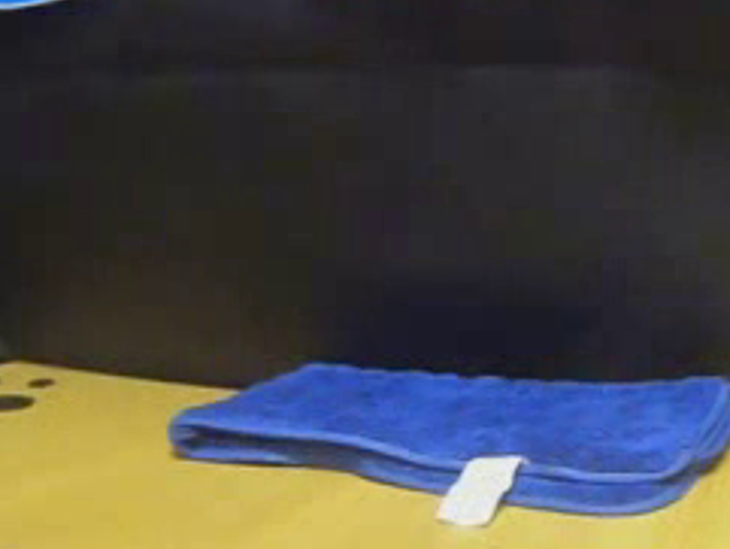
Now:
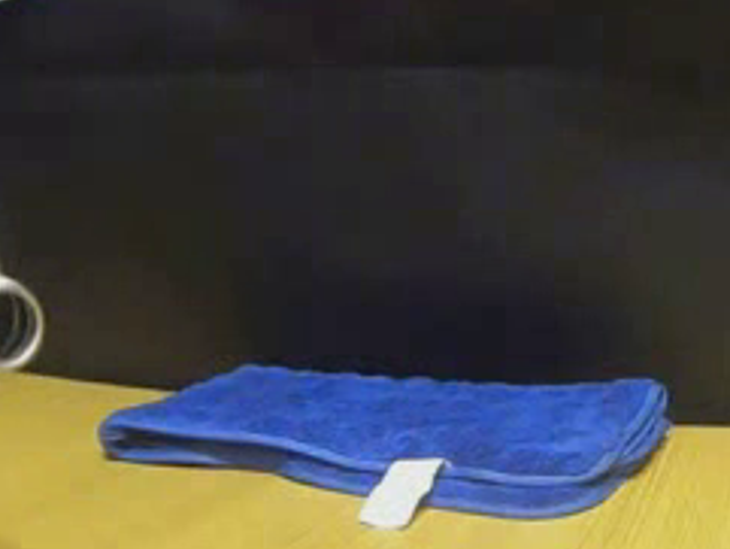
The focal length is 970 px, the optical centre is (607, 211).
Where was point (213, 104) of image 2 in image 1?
[284, 101]
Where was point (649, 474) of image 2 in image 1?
[724, 472]
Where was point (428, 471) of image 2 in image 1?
[507, 469]
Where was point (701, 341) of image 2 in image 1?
out of view
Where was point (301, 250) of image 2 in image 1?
[373, 246]
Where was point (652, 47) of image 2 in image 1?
[728, 45]
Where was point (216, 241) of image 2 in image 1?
[286, 237]
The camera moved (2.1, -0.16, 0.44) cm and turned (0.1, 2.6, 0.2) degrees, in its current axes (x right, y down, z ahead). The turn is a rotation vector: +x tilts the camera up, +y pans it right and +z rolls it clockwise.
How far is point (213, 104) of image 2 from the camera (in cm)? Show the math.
Match in image 1: (284, 101)
Lens distortion: too large to triangulate
Estimated depth ≈ 68.7 cm
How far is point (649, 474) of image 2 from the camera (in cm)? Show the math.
Match in image 1: (724, 472)
Lens distortion: too large to triangulate
Estimated depth ≈ 58.0 cm
